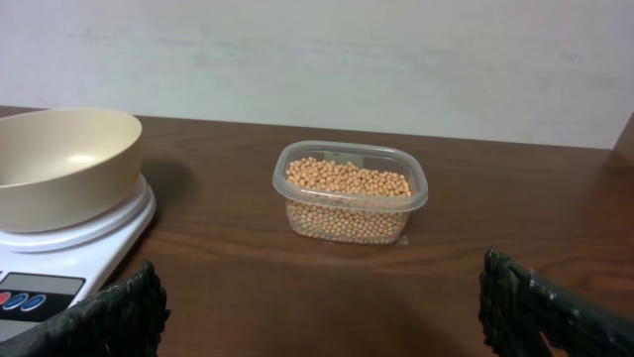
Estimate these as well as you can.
am i left of the scale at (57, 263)
[A] Yes
[B] No
[B] No
I need the distance between the fingertips and the bowl at (69, 148).
[A] 0.401 m
[B] 0.809 m
[A] 0.401 m
Is the scale beyond where the jaws end up after a 0.26 m advance along their pointing direction?
[A] Yes
[B] No
[B] No
